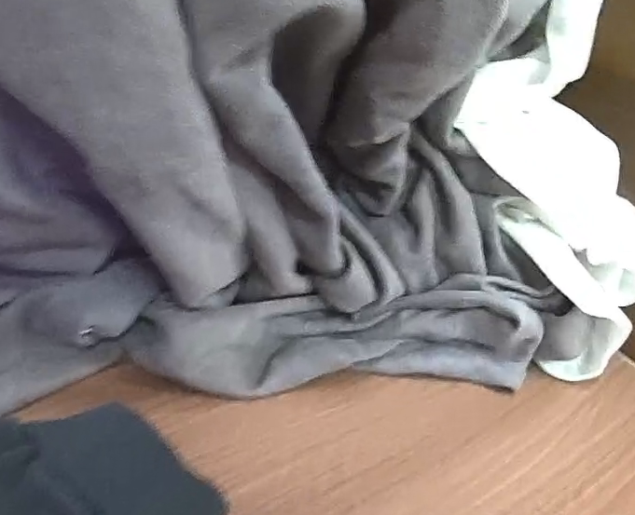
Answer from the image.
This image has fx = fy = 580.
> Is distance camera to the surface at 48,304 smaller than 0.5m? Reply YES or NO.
YES
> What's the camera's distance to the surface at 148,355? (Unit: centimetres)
30.0cm
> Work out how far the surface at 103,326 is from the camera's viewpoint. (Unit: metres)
0.286m
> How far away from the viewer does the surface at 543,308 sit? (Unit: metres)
0.322m
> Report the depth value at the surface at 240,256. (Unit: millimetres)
283mm
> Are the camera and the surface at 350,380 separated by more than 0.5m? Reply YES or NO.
NO
